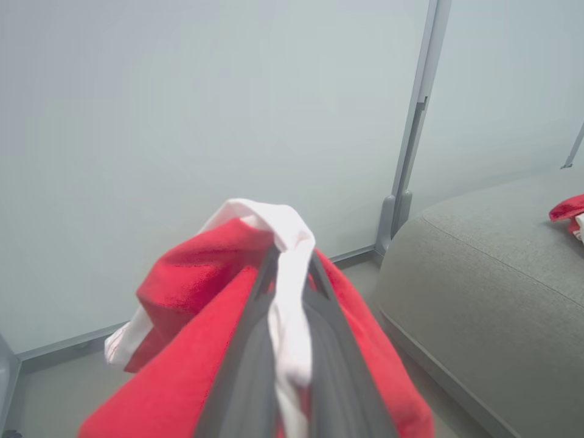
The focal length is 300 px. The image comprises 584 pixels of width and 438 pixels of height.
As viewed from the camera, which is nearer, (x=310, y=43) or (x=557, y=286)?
(x=557, y=286)

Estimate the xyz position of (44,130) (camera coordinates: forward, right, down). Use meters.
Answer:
(0.433, -0.361, -0.130)

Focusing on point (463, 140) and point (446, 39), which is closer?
point (446, 39)

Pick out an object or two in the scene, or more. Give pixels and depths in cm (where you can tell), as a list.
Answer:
- seat [516, 304]: 38.1 cm
- garment [182, 286]

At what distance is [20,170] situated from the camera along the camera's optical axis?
0.438 m

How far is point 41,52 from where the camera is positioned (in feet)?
1.301

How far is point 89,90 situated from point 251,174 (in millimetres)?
300

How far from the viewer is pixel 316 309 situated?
0.070m

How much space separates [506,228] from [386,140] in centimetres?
39.7

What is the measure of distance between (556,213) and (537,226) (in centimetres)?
3.2

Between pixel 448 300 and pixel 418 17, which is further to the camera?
pixel 418 17

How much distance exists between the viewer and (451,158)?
0.934 meters

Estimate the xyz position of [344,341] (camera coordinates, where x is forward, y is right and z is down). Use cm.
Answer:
(6.3, 1.1, 2.7)

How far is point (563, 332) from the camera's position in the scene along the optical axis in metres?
0.335

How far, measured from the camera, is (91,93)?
44.3 centimetres

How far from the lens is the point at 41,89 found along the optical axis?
412 mm

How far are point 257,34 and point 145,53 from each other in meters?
0.187

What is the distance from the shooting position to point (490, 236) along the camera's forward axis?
1.472 feet
